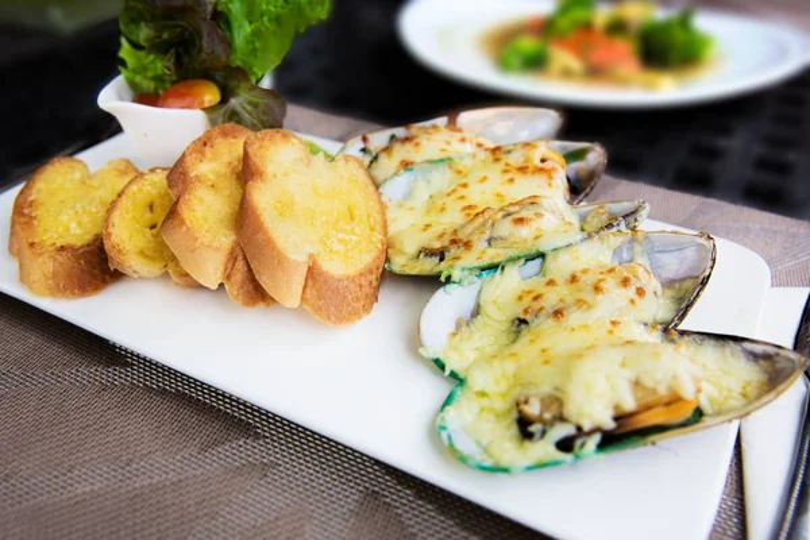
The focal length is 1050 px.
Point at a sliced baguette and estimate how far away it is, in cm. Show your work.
Pixel: (312, 227)
Edge pixels: (263, 131), (357, 319)
Size in the image = √((357 − 263)² + (319 − 131)²) = 210 px
True size ≈ 6.4 cm
Distance = focal length × true size / size in the image = 1050 × 6.4 / 210 = 32.0 cm
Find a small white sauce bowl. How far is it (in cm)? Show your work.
Pixel: (155, 123)
Edge pixels: (99, 105), (269, 87)
Size in the image = √((269 − 99)² + (105 − 87)²) = 171 px
True size ≈ 6.0 cm
Distance = focal length × true size / size in the image = 1050 × 6.0 / 171 = 36.8 cm
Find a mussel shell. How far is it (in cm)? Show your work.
Pixel: (628, 440)
Edge pixels: (452, 454), (809, 365)
Size in the image = √((809 − 452)² + (454 − 365)²) = 368 px
True size ≈ 9.2 cm
Distance = focal length × true size / size in the image = 1050 × 9.2 / 368 = 26.2 cm
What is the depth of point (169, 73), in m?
0.38
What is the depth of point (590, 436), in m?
0.26
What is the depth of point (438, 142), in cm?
36.1
